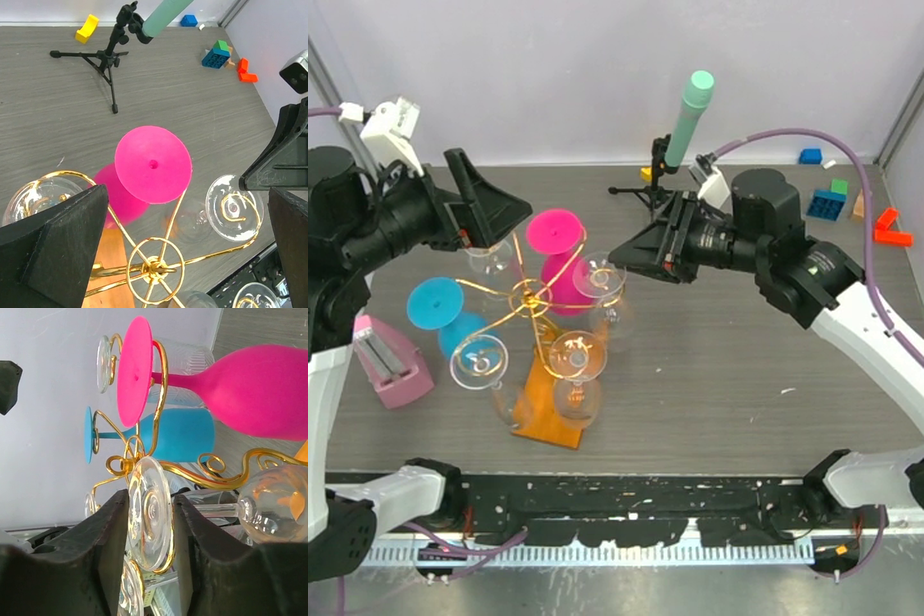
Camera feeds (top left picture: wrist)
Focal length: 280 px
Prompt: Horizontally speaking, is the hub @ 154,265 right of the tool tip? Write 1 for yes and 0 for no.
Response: 0

